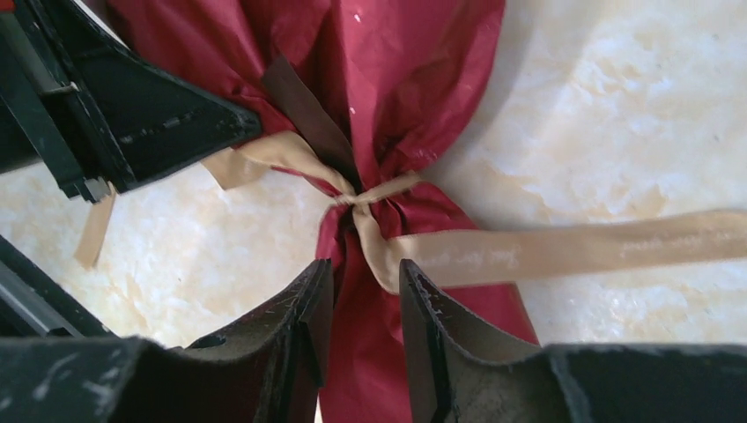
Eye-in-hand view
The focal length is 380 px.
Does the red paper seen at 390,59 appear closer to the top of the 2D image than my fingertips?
yes
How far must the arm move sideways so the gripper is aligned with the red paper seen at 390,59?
right 1.1 centimetres
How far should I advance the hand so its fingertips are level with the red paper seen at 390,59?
7.2 centimetres
